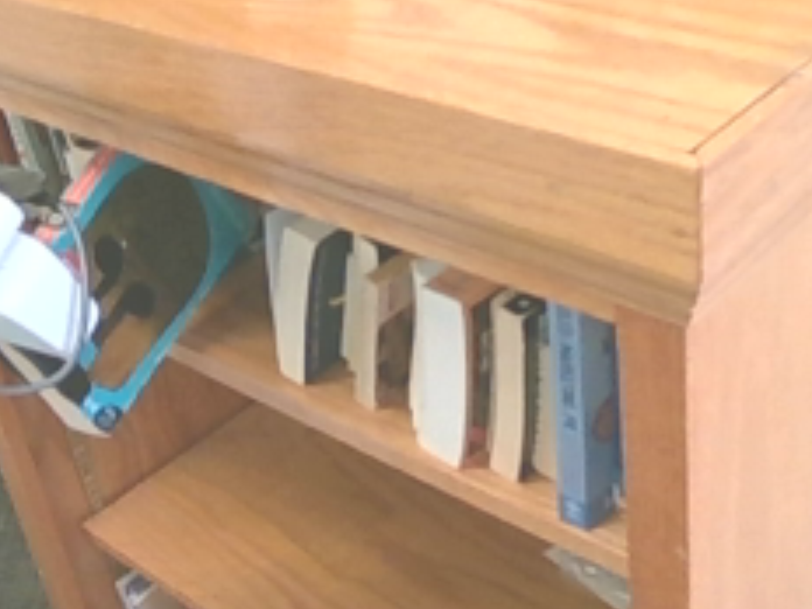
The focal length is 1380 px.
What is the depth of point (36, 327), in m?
0.795
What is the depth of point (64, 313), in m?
0.807
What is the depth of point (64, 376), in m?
0.925
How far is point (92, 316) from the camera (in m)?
0.824
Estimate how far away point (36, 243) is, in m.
0.795
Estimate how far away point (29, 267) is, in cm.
79.0
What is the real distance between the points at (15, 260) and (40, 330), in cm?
4.3
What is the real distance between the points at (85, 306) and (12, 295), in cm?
5.0
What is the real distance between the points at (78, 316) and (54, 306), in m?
0.019
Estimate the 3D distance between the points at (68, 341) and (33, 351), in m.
0.086
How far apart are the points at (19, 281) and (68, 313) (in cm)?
3.7
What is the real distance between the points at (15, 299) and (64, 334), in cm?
4.0
